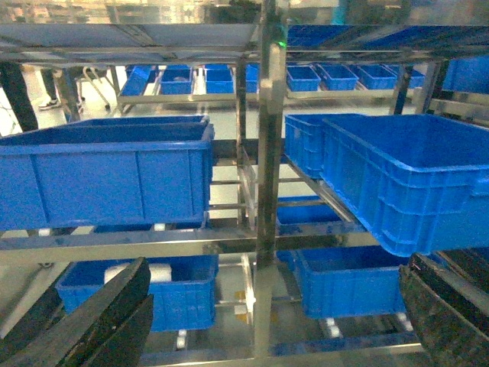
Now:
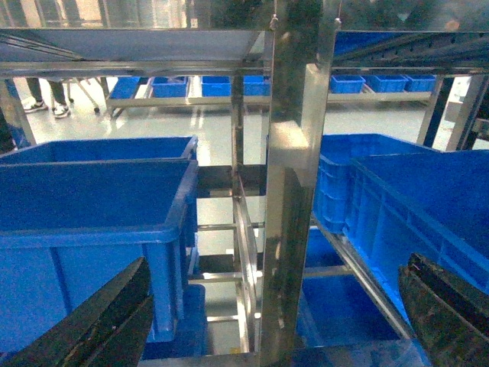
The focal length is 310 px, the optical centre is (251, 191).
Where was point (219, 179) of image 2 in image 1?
[227, 149]
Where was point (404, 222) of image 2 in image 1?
[351, 147]
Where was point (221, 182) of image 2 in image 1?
[229, 152]
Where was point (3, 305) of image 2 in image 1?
[102, 192]
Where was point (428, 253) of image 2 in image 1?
[361, 161]
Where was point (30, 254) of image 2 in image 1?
[122, 157]
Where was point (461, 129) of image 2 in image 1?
[421, 108]
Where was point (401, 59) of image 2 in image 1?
[351, 45]
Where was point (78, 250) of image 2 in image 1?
[150, 154]
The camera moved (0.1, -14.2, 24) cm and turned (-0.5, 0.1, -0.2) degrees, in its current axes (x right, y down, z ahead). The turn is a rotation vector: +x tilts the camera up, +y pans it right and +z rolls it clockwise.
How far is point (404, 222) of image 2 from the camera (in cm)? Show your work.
Match in image 1: (351, 147)
Lens distortion: small
Without the rotation = (351, 147) rotated by (0.5, -0.1, 0.2) degrees = (351, 145)
Shift in y = 145 − 222 = -77 px
Pixels from centre = 145 − 191 = -46 px
Depth = (focal length × move down − pixels from centre × move ahead) ÷ shift = (310 × (-14.2) − (-46) × 24) ÷ (-77) = (-4402 − (-1104)) ÷ (-77) = -3298 ÷ (-77) = 42.8 cm
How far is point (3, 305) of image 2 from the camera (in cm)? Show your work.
Match in image 1: (102, 192)
Lens distortion: small
Without the rotation = (102, 192) rotated by (0.5, -0.1, 0.2) degrees = (101, 189)
Shift in y = 189 − 305 = -116 px
Pixels from centre = 189 − 191 = -2 px
Depth = (focal length × move down − pixels from centre × move ahead) ÷ shift = (310 × (-14.2) − (-2) × 24) ÷ (-116) = (-4402 − (-48)) ÷ (-116) = -4354 ÷ (-116) = 37.5 cm
